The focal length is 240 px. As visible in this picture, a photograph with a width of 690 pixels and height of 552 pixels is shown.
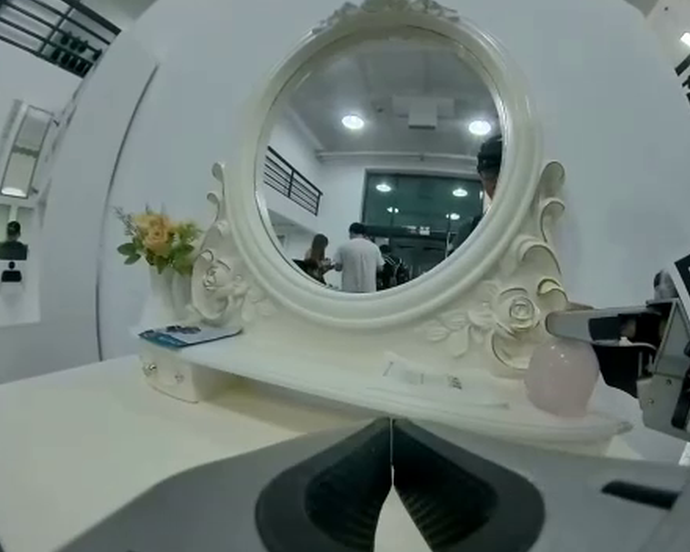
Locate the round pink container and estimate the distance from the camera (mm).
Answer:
(566, 377), 160 mm

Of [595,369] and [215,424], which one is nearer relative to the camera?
[595,369]

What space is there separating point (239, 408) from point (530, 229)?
0.49 meters

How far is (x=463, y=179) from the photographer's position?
403.0cm

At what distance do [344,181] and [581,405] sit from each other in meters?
5.15

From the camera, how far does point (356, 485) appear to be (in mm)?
67

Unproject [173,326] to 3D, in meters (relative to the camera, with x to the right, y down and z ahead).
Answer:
(-0.308, 0.081, 0.379)

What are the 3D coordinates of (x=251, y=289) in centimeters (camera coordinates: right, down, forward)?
(-16.1, 2.1, 40.3)

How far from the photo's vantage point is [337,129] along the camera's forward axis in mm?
4622

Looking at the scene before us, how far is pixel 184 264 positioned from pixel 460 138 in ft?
16.13

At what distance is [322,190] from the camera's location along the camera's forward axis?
16.271 ft

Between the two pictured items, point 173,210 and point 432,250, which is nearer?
point 173,210

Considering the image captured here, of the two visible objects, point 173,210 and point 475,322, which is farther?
point 173,210

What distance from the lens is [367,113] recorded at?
14.200ft

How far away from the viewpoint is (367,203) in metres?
4.63

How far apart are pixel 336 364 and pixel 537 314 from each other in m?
0.28

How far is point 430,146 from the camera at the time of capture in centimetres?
416.4

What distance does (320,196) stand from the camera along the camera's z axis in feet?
16.29
